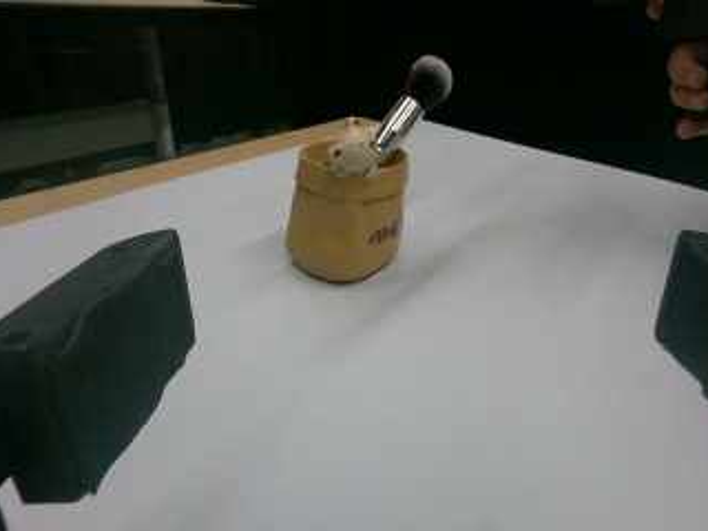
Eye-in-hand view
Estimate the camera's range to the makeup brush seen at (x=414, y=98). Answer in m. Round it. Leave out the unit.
0.32

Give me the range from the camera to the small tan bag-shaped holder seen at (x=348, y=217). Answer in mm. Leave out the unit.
304

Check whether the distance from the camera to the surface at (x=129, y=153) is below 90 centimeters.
No

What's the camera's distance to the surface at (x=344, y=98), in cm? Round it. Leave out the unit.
137

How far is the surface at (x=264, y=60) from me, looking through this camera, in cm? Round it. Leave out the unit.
243

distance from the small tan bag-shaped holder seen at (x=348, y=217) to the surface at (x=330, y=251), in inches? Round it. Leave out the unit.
1

